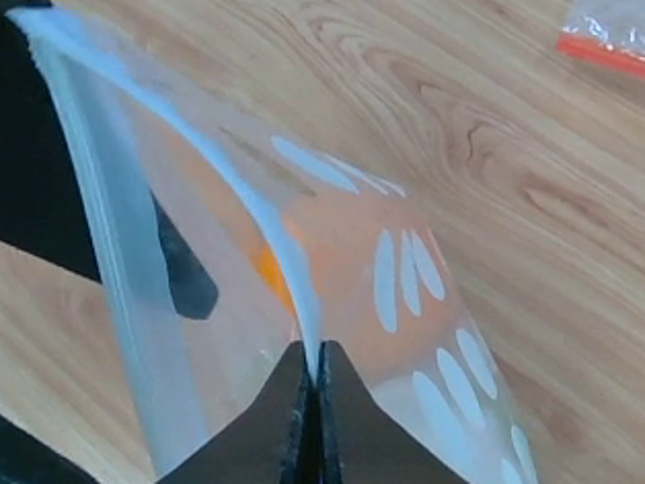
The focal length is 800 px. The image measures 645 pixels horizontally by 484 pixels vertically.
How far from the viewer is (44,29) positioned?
139 mm

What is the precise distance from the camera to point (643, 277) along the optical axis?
409 millimetres

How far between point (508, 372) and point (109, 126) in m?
0.29

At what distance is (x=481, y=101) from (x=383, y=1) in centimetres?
8.8

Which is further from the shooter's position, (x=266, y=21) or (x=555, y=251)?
(x=266, y=21)

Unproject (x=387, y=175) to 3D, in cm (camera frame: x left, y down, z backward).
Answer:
(-3.5, -3.6, -43.7)

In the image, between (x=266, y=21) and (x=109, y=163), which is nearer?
(x=109, y=163)

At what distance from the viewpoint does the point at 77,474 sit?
13.8 cm

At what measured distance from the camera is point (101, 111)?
0.15 meters

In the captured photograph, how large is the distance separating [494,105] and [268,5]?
148 millimetres

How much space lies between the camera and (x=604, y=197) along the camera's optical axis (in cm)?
42.5

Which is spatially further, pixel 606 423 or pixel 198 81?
pixel 198 81

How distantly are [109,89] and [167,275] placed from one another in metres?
0.04

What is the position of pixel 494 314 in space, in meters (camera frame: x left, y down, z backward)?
(-0.088, 0.037, -0.408)

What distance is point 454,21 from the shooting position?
0.47 m

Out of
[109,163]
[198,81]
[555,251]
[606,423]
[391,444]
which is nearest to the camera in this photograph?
[391,444]

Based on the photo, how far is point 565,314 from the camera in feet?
1.33

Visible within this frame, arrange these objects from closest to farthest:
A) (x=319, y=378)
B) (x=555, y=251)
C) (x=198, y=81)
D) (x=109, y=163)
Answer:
(x=319, y=378) < (x=109, y=163) < (x=555, y=251) < (x=198, y=81)

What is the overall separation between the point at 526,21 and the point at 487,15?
2.3cm

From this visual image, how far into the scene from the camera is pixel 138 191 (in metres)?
0.16

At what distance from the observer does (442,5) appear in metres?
0.47

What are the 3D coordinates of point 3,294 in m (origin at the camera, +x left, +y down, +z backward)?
(0.174, 0.029, -0.431)

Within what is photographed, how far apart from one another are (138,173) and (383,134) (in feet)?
0.99
